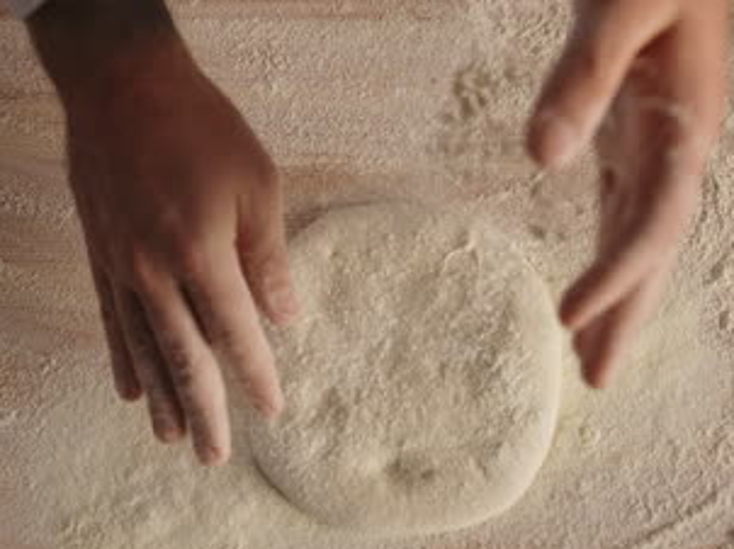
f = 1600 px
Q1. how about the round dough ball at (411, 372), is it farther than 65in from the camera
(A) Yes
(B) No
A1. B

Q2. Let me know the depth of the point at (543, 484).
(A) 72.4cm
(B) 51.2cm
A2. A

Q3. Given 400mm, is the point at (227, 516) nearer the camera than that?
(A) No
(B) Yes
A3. A

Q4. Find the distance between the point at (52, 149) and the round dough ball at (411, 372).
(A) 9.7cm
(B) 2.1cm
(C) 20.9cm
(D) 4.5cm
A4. C

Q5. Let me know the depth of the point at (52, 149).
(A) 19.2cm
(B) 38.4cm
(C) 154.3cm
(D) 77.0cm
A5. D

